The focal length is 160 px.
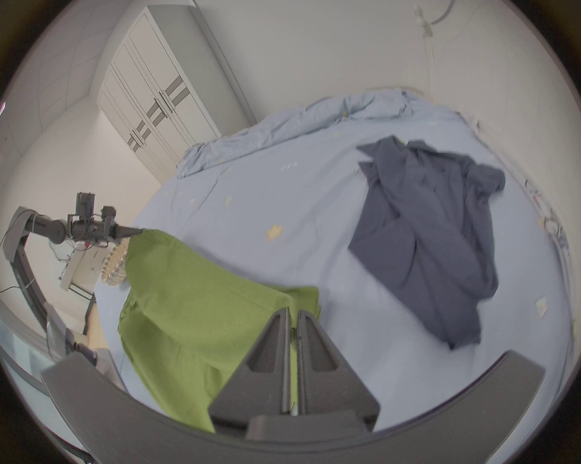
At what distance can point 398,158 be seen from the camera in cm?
26.4

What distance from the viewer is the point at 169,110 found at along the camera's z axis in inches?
37.67

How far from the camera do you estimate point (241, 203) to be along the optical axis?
1.326ft

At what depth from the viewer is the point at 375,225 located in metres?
0.231

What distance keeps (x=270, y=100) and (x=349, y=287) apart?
68.05 inches

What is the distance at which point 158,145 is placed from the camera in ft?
4.258

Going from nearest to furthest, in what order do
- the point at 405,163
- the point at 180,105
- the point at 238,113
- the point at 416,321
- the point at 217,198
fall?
the point at 416,321 < the point at 405,163 < the point at 217,198 < the point at 180,105 < the point at 238,113

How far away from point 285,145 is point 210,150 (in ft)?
1.860

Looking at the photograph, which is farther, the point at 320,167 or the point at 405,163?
the point at 320,167

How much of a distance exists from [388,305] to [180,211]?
696 millimetres

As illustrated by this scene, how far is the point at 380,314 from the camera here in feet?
0.525

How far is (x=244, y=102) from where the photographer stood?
1.286m

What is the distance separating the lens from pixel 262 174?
467 millimetres

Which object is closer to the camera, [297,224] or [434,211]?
[434,211]

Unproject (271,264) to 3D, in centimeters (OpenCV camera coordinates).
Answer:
(-3.2, 5.4, 25.8)

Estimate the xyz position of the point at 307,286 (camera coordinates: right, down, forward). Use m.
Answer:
(0.024, 0.075, 0.210)

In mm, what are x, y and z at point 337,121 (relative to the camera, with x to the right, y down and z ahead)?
(194, -452, 548)

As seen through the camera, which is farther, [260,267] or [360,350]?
[260,267]

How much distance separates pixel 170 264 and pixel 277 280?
0.684ft

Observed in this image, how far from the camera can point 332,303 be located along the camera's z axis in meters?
0.189

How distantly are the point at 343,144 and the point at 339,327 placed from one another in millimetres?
473

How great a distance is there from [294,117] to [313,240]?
599 millimetres

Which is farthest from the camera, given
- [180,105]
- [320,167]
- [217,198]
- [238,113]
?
[238,113]
